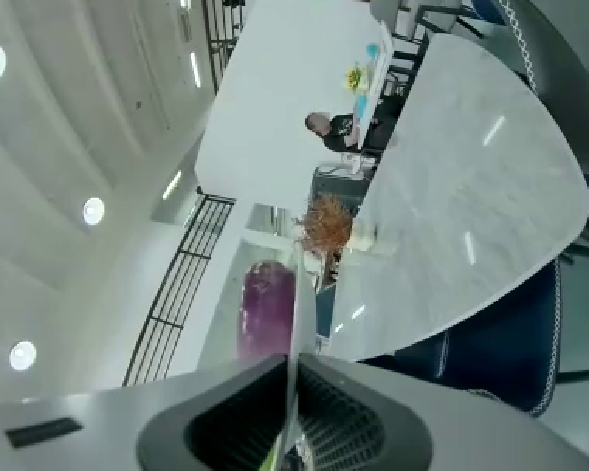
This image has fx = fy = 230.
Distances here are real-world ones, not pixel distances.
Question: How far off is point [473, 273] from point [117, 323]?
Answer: 6.01 m.

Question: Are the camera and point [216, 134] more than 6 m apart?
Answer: No.

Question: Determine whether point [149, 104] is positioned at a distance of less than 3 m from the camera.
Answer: No.

